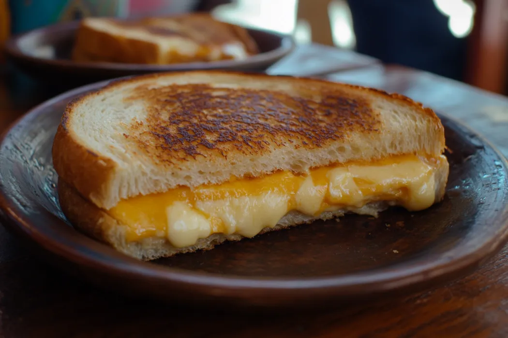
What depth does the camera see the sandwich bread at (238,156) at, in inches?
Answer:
about 10.8 in
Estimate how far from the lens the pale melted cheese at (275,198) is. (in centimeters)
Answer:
about 28.1 cm
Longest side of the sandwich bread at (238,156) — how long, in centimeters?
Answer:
about 14.6 cm
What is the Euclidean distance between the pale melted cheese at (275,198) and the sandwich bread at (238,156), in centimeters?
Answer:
about 2.1 cm
